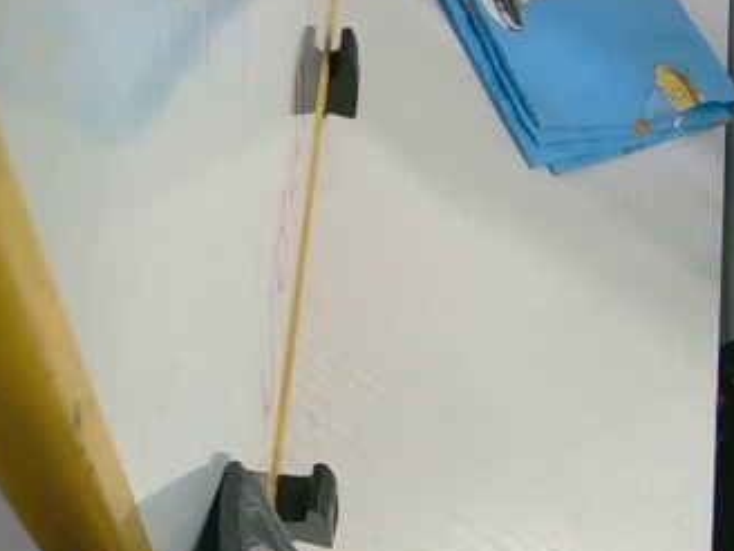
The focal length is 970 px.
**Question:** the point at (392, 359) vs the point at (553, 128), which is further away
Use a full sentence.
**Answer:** Comparing the point at (392, 359) with the point at (553, 128), the object at greater depth is the point at (553, 128).

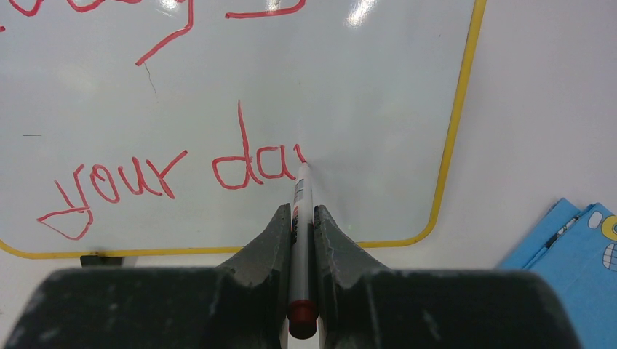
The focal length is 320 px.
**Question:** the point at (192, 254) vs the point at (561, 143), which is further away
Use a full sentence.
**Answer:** Comparing the point at (192, 254) with the point at (561, 143), the object at greater depth is the point at (561, 143).

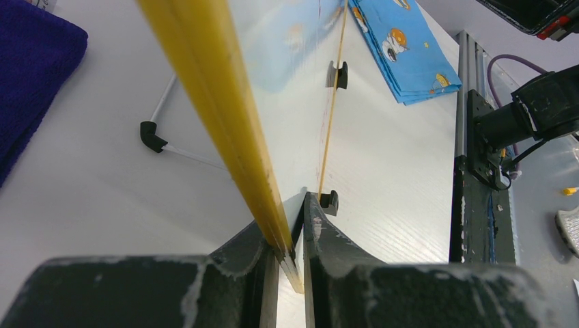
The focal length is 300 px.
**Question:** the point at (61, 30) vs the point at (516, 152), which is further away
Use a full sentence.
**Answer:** Comparing the point at (61, 30) with the point at (516, 152), the object at greater depth is the point at (516, 152).

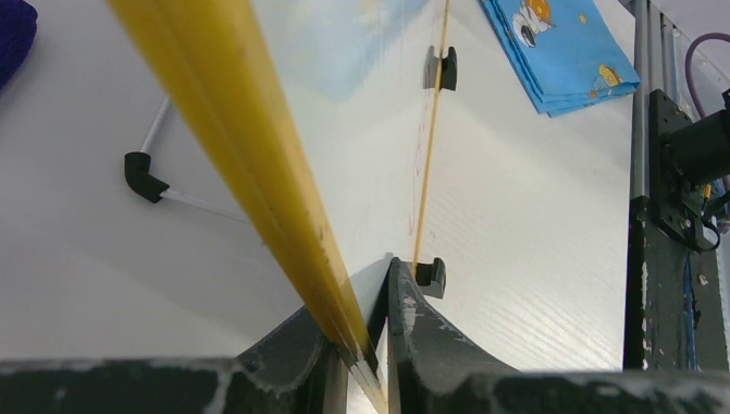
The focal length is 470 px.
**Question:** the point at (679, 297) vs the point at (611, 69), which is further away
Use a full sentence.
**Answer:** Comparing the point at (679, 297) with the point at (611, 69), the object at greater depth is the point at (611, 69).

